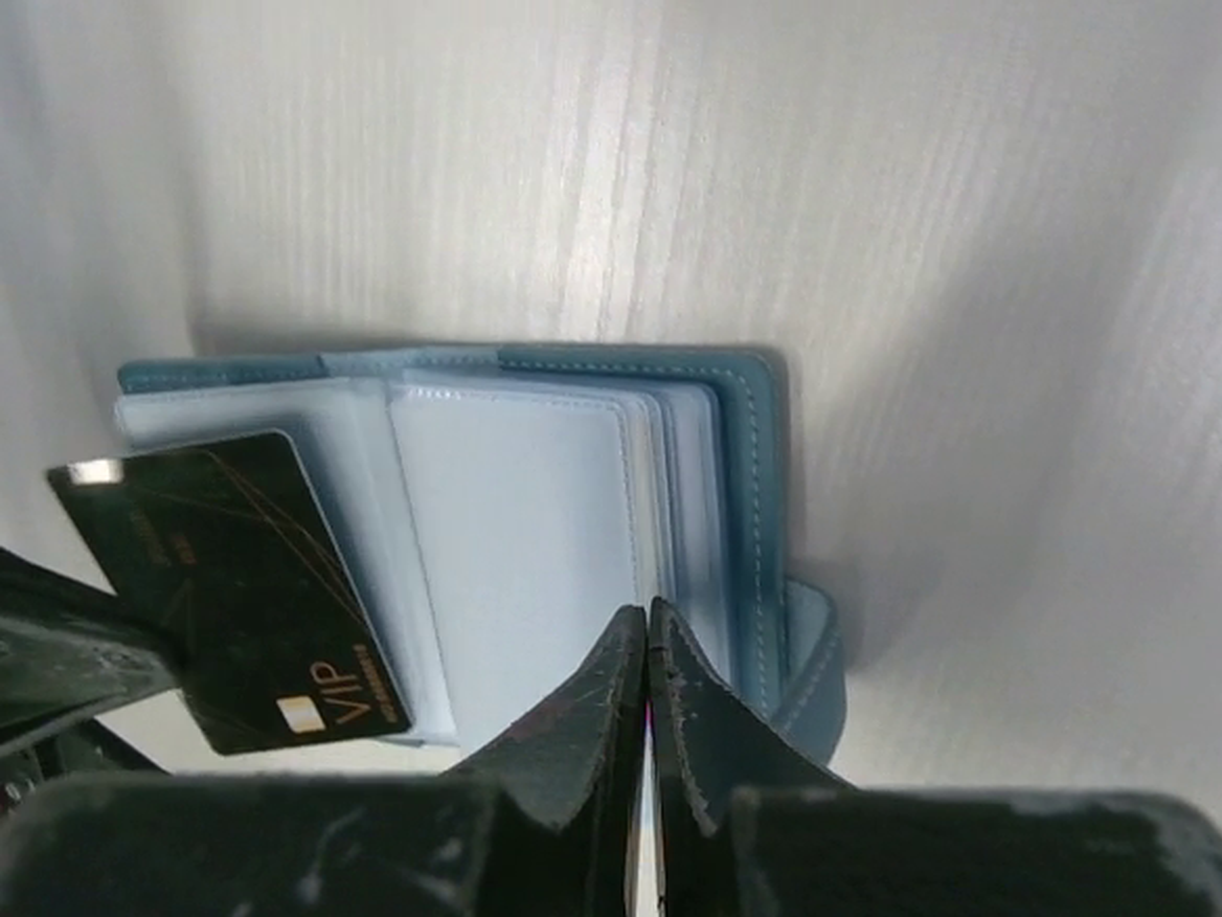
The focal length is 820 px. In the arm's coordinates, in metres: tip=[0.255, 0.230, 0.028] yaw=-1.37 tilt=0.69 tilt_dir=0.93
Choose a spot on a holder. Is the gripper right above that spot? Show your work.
Holder: pixel (737, 482)
Going straight down, the gripper lands at: (689, 585)
Error right in the image ≈ 0.012 m
Error up in the image ≈ 0.026 m
Image right, in the arm's axes = (cos(yaw), sin(yaw)) = (cos(-1.37), sin(-1.37)) = (0.199, -0.980)
Image up, in the arm's axes = (-sin(yaw), cos(yaw)) = (0.980, 0.199)
Move = error right × image right + error up × image up = 0.012 × (0.199, -0.980) + 0.026 × (0.980, 0.199) = (0.028, -0.007) m
Goal = tip + move = (0.255, 0.230) + (0.028, -0.007) = (0.283, 0.223) m
Distance to move = √(0.028² + (-0.007)²) = 0.029 m
Lined up (within 0.02 m)? 0.029 ≥ 0.02, so no
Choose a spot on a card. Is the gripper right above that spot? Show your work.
Card: pixel (229, 587)
Going straight down, the gripper lands at: (689, 585)
Error right in the image ≈ -0.100 m
Error up in the image ≈ -0.012 m
Image right, in the arm's axes = (cos(yaw), sin(yaw)) = (cos(-1.37), sin(-1.37)) = (0.199, -0.980)
Image up, in the arm's axes = (-sin(yaw), cos(yaw)) = (0.980, 0.199)
Move = error right × image right + error up × image up = -0.100 × (0.199, -0.980) + (-0.012) × (0.980, 0.199) = (-0.032, 0.096) m
Goal = tip + move = (0.255, 0.230) + (-0.032, 0.096) = (0.223, 0.326) m
Distance to move = √((-0.032)² + 0.096²) = 0.101 m
Lined up (within 0.02 m)? 0.101 ≥ 0.02, so no
